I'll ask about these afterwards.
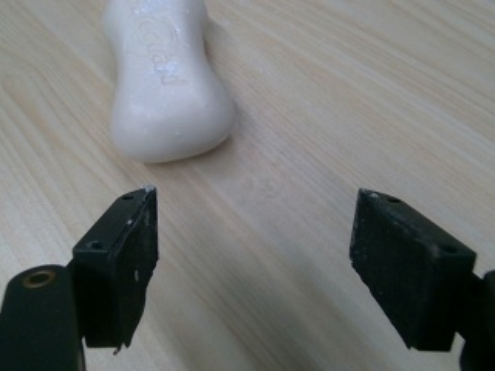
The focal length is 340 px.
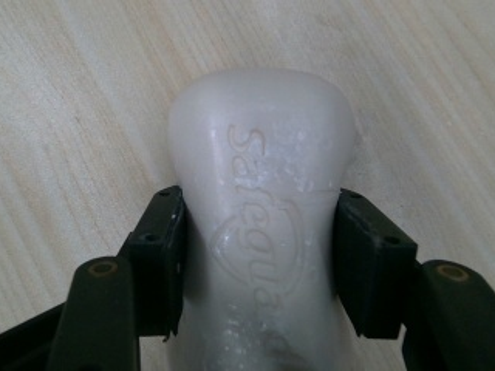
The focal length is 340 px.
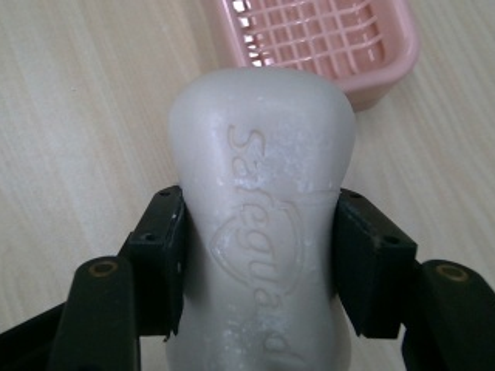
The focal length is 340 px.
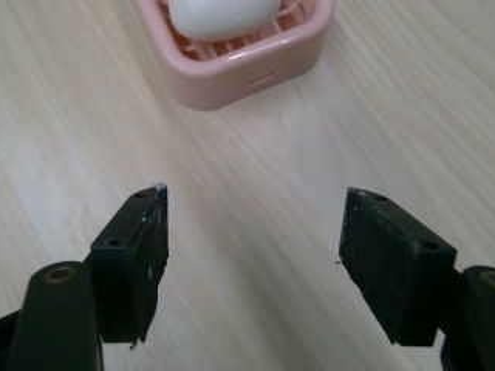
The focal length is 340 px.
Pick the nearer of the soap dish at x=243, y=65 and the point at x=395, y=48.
The nearer one is the soap dish at x=243, y=65.
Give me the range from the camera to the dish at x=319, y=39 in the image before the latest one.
The camera is 17.1 centimeters from the dish at x=319, y=39 in the image before the latest one.
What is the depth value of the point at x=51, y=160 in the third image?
Around 16.5 centimeters.
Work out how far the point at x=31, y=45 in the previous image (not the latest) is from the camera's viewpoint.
The camera is 17.0 centimeters from the point at x=31, y=45 in the previous image (not the latest).
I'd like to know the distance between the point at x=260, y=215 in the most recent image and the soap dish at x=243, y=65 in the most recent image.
About 7.2 centimeters, straight-line.
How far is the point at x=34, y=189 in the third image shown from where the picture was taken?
The camera is 16.2 centimeters from the point at x=34, y=189 in the third image shown.
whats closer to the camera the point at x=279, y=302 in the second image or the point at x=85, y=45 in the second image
Going with the point at x=279, y=302 in the second image.
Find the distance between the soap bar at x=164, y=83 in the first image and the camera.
Depth: 12.9 centimeters.
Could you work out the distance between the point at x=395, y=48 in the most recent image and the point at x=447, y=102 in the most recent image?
About 4.1 centimeters, straight-line.
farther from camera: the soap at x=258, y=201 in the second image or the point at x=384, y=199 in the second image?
The point at x=384, y=199 in the second image lies farther out.
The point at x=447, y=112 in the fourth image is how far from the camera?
18.6 centimeters.
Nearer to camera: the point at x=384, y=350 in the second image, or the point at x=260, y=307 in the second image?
Pretty sure it's the point at x=260, y=307 in the second image.
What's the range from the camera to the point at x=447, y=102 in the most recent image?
The point at x=447, y=102 in the most recent image sits about 18.7 centimeters away.
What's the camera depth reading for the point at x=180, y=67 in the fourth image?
14.6 centimeters, roughly.
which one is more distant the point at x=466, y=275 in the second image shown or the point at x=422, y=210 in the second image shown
the point at x=422, y=210 in the second image shown
